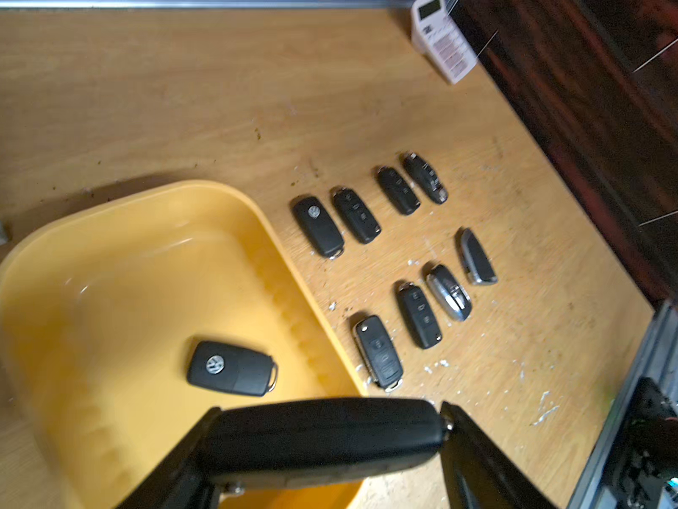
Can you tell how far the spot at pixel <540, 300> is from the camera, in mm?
445

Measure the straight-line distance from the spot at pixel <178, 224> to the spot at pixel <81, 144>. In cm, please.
12

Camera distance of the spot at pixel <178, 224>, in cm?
24

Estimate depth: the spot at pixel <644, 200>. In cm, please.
54

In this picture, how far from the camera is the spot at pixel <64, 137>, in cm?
25

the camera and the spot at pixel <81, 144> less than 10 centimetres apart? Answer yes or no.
no

